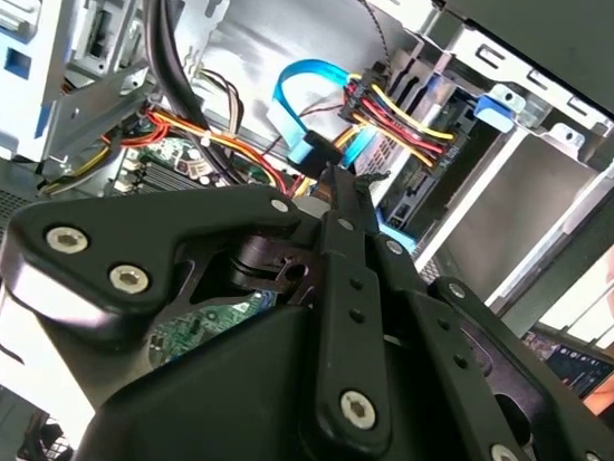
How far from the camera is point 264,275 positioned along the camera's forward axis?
112mm

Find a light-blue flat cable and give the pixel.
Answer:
(314,67)

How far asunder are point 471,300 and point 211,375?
0.078 m

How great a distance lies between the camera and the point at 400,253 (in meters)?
0.126

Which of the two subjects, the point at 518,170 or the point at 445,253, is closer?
the point at 518,170

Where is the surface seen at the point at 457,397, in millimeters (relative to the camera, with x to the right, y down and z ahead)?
(25, 28, 74)

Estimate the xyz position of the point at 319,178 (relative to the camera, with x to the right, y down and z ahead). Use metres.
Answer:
(0.004, -0.018, 0.152)

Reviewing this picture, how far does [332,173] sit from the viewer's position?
0.492ft

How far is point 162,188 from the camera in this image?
355mm

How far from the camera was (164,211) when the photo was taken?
8.9 cm

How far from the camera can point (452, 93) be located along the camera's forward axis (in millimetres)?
207

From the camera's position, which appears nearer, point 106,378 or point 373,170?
point 106,378

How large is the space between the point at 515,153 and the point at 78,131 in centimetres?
27.1

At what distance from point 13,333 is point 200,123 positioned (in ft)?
0.653

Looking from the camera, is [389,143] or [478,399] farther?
[389,143]

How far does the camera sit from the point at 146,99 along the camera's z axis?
31.1cm

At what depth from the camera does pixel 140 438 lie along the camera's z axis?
0.054 meters
